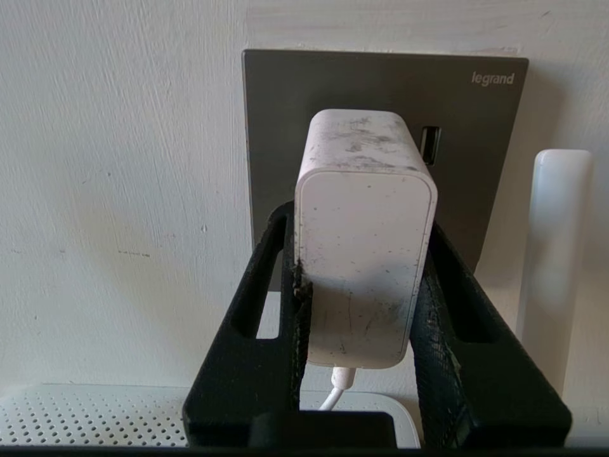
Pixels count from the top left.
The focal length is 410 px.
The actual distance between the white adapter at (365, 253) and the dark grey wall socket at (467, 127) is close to 7.4 centimetres.
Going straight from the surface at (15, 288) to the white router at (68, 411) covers 6.2 centimetres.
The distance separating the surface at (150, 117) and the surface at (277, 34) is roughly 5.3 centimetres.
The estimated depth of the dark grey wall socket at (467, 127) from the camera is 13.9 centimetres.
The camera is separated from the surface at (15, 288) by 17.9 centimetres.
